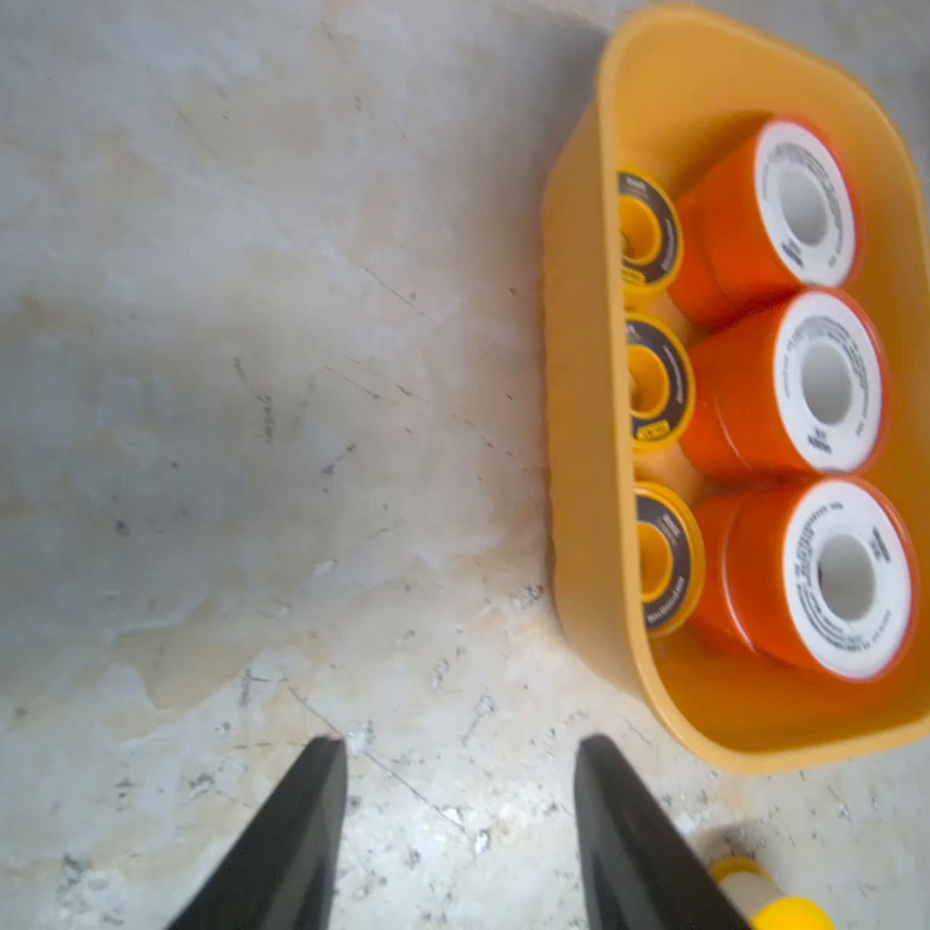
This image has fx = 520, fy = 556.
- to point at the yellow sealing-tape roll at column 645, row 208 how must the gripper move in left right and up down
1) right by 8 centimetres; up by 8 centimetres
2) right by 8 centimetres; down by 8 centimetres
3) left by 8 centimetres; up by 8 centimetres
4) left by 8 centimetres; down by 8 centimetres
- 1
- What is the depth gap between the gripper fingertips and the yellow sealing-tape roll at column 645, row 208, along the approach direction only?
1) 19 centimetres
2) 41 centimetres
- 1
